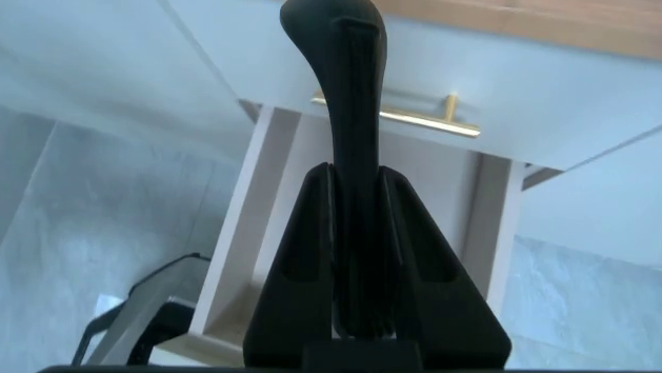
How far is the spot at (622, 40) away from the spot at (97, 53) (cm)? Approximately 49.5 centimeters
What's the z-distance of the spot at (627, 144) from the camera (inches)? Approximately 13.3 inches
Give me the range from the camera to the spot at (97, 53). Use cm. Approximately 40.4 centimeters
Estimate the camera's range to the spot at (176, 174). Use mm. Approximately 1052 millimeters
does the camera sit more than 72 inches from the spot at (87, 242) No
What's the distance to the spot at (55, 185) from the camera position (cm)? Approximately 108.0 centimeters
